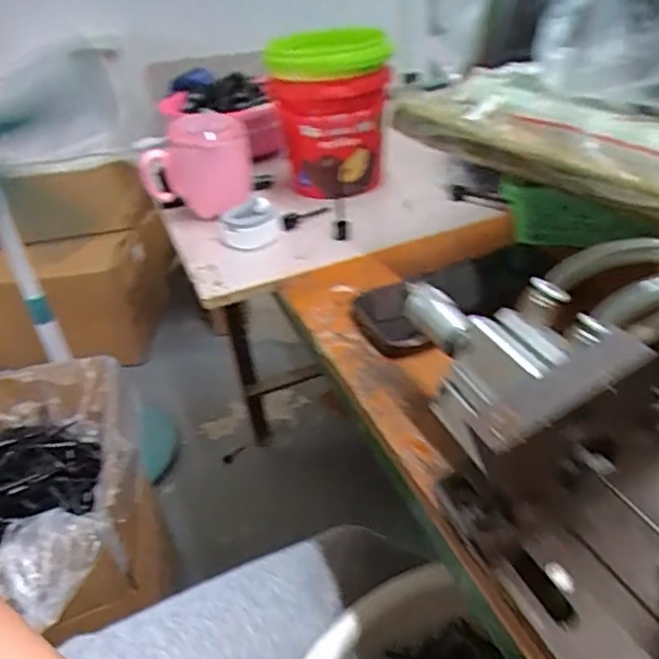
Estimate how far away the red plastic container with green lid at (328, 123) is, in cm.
66.0
